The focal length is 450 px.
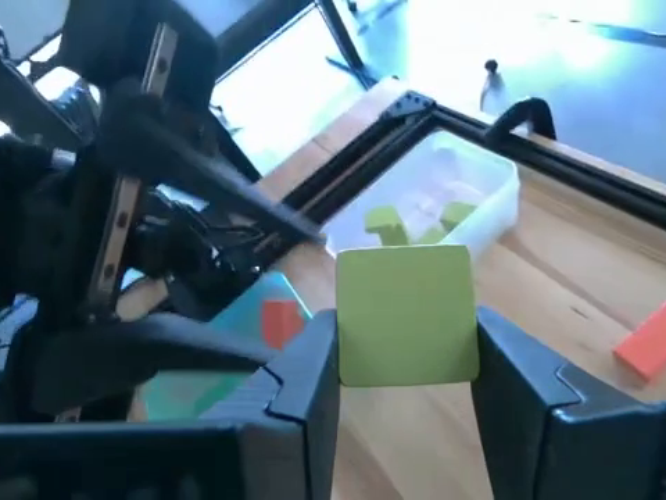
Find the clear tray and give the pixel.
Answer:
[461,195]

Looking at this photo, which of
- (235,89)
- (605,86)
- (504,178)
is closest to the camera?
(504,178)

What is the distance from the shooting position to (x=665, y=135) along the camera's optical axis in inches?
56.82

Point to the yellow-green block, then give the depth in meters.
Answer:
(405, 313), 0.097 meters

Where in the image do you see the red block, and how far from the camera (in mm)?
(661, 340), 319 mm

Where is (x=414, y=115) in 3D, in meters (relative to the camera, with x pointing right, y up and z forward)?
(0.113, 0.185, 0.616)

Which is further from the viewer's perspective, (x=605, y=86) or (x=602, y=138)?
(x=605, y=86)

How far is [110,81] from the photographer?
0.508 ft

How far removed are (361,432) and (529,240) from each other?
245 millimetres

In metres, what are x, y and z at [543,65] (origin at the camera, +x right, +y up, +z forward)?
(0.931, 0.814, 1.937)

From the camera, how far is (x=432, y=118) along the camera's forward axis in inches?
23.88

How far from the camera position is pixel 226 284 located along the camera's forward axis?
0.57 metres

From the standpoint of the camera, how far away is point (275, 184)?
714 millimetres

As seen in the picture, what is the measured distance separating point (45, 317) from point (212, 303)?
40.2 centimetres

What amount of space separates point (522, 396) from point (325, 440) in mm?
36

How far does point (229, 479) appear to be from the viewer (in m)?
0.04

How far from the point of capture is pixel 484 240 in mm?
443

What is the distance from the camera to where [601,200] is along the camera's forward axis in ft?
1.40

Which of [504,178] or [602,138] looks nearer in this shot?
[504,178]

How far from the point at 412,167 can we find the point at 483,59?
1.97 m
